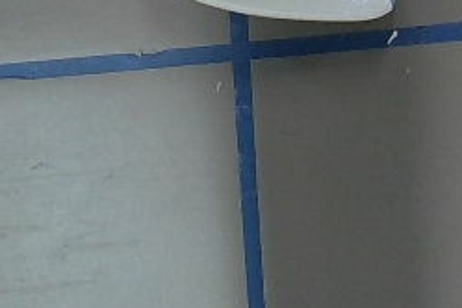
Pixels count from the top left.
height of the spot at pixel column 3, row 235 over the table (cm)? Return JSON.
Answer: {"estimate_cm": 0.0}
